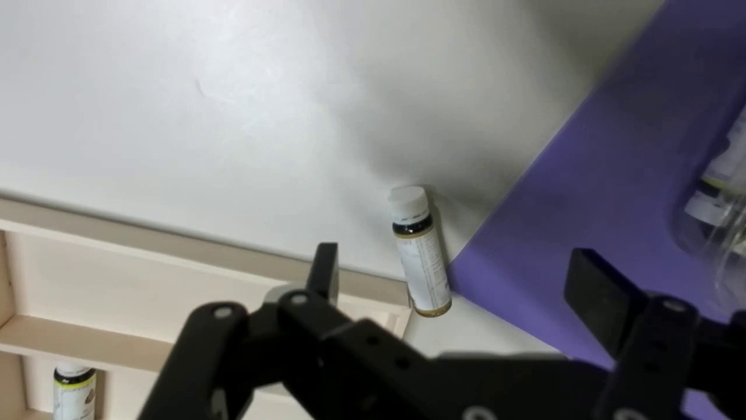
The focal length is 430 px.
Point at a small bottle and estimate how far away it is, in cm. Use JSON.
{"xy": [415, 234], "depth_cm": 23.6}
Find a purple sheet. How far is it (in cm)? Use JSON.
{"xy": [594, 199], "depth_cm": 25.0}
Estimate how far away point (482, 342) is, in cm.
29.5
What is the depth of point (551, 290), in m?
0.276
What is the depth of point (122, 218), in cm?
25.8
